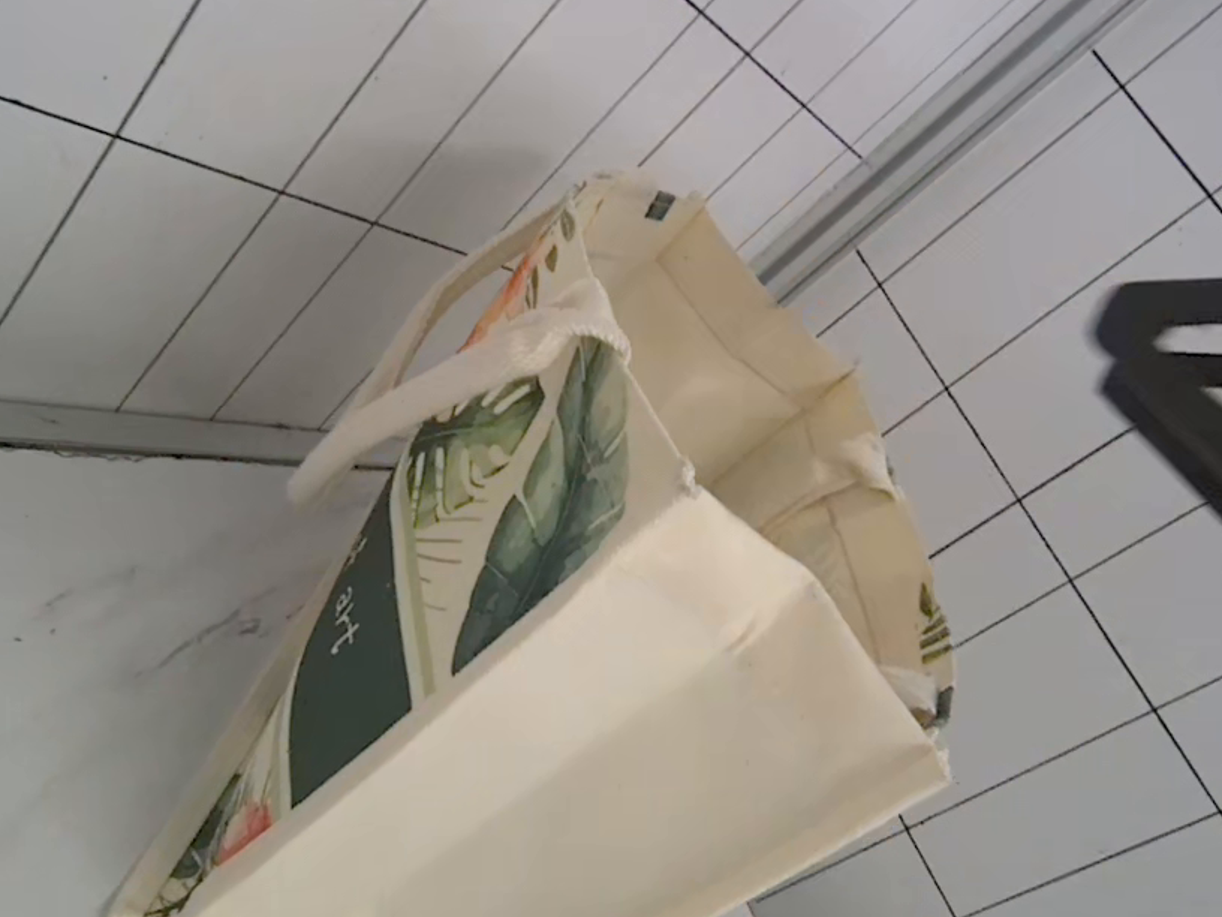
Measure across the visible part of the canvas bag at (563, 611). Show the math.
Physical size ≈ 36.6 cm
Edges: (114, 898), (871, 416)
Size in pixels = √((871 − 114)² + (898 − 416)²) = 897 px
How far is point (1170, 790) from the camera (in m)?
0.57
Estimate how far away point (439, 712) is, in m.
0.29
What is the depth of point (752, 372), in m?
0.48
